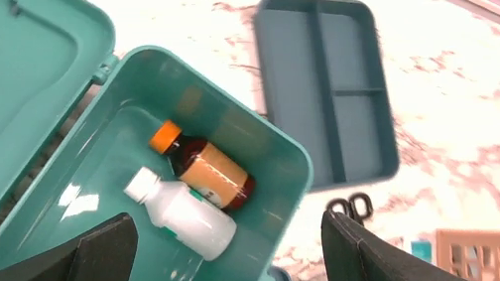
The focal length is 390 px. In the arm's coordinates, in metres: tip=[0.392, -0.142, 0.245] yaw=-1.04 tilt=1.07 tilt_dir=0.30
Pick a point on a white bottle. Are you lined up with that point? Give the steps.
White bottle: pixel (178, 209)
Spot straight below the gripper: (141, 227)
Gap right in the picture ≈ 0.024 m
Gap up in the picture ≈ 0.015 m
Picture right, in the arm's axes = (cos(yaw), sin(yaw)) = (cos(-1.04), sin(-1.04)) = (0.506, -0.862)
Picture up, in the arm's axes = (-sin(yaw), cos(yaw)) = (0.862, 0.506)
Move = gap right × picture right + gap up × picture up = 0.024 × (0.506, -0.862) + 0.015 × (0.862, 0.506) = (0.025, -0.013) m
Goal = tip + move = (0.392, -0.142) + (0.025, -0.013) = (0.417, -0.155) m
Length of the move = √(0.025² + (-0.013)²) = 0.028 m
Lined up (within 0.02 m)? 0.028 ≥ 0.02, so no
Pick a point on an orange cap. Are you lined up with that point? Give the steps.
Orange cap: pixel (169, 131)
Spot straight below the gripper: (141, 227)
Gap right in the picture ≈ 0.016 m
Gap up in the picture ≈ 0.082 m
Picture right, in the arm's axes = (cos(yaw), sin(yaw)) = (cos(-1.04), sin(-1.04)) = (0.506, -0.862)
Picture up, in the arm's axes = (-sin(yaw), cos(yaw)) = (0.862, 0.506)
Move = gap right × picture right + gap up × picture up = 0.016 × (0.506, -0.862) + 0.082 × (0.862, 0.506) = (0.079, 0.028) m
Goal = tip + move = (0.392, -0.142) + (0.079, 0.028) = (0.471, -0.114) m
Length of the move = √(0.079² + 0.028²) = 0.084 m
Lined up (within 0.02 m)? 0.084 ≥ 0.02, so no
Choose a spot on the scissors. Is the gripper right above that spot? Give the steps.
Scissors: pixel (347, 204)
Spot straight below the gripper: (141, 227)
Gap right in the picture ≈ 0.230 m
Gap up in the picture ≈ 0.026 m
Picture right, in the arm's axes = (cos(yaw), sin(yaw)) = (cos(-1.04), sin(-1.04)) = (0.506, -0.862)
Picture up, in the arm's axes = (-sin(yaw), cos(yaw)) = (0.862, 0.506)
Move = gap right × picture right + gap up × picture up = 0.230 × (0.506, -0.862) + 0.026 × (0.862, 0.506) = (0.139, -0.185) m
Goal = tip + move = (0.392, -0.142) + (0.139, -0.185) = (0.531, -0.327) m
Length of the move = √(0.139² + (-0.185)²) = 0.231 m
Lined up (within 0.02 m)? 0.231 ≥ 0.02, so no
